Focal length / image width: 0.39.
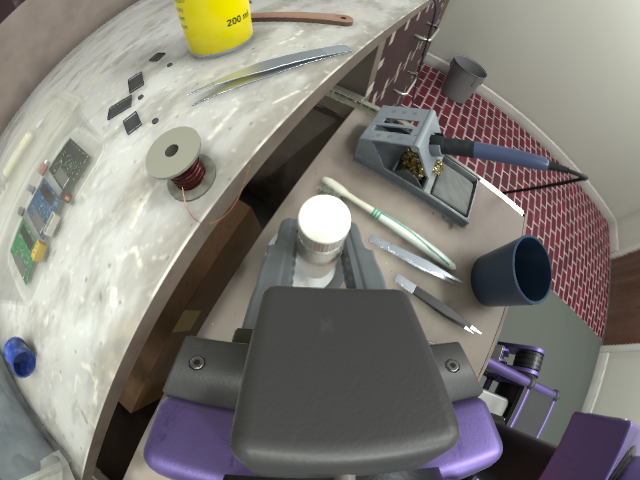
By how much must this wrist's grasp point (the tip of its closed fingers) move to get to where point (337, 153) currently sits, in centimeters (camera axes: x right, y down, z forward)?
(2.2, -9.9, 12.0)

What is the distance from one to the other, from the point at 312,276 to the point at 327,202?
0.284 ft

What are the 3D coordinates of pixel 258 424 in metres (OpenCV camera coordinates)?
(-0.008, 0.023, 0.024)

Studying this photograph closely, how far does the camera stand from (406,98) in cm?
126.4

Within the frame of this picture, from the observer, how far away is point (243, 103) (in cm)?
14.8

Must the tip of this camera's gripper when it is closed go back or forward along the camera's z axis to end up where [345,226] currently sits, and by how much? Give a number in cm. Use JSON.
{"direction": "back", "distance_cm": 6.0}

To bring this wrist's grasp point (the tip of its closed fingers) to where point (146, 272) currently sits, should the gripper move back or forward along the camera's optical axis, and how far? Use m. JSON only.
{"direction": "back", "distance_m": 0.055}

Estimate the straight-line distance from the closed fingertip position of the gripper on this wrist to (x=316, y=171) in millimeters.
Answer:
133

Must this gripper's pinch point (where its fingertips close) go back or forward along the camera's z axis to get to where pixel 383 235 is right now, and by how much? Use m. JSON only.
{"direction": "forward", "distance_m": 0.094}

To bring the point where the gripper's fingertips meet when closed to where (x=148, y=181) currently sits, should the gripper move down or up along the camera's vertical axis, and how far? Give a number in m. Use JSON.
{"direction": "up", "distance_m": 0.031}

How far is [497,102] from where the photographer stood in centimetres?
131.9

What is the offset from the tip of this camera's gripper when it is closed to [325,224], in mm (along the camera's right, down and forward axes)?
(3, -1, -60)

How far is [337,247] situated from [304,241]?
0.65 inches

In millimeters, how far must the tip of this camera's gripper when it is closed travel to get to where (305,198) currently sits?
109

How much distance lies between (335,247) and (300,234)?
1.7cm

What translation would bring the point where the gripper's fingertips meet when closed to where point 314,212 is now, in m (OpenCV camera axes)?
(-0.002, -0.006, -0.059)

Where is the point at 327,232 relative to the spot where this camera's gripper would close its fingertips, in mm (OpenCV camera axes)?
(4, 3, -61)

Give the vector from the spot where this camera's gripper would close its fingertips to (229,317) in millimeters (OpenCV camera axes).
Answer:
(-89, 83, 60)

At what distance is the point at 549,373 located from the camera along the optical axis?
0.848 metres

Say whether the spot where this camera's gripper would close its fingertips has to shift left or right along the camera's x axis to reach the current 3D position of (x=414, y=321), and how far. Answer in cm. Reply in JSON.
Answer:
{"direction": "right", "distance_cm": 1.8}
